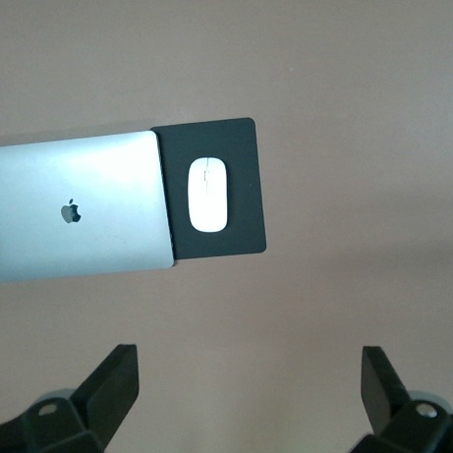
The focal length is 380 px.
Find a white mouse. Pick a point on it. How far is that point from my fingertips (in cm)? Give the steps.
Where the fingertips would meet: at (249, 365), depth ≈ 16.4 cm
White mouse: at (207, 170), depth ≈ 56.7 cm
Ahead = object depth − fingertip depth = 56.7 − 16.4 = 40.3 cm
Right of the fingertips ≈ -8.7 cm
Down from the fingertips ≈ -13.8 cm
Straight-line distance = √(ahead² + right² + down²) = √(40.3² + (-8.7)² + (-13.8)²) = 43.5 cm
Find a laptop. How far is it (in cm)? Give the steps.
Pixel: (68, 207)
Edges: (61, 141), (76, 276)
Size in pixels = √((76 − 61)² + (276 − 141)²) = 136 px
Real size ≈ 20.9 cm
Depth = focal length × real size ÷ size in pixels = 380 × 20.9 ÷ 136 = 58.4 cm
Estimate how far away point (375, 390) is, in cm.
12.9
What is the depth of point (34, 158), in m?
0.572
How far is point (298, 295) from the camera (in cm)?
61.0
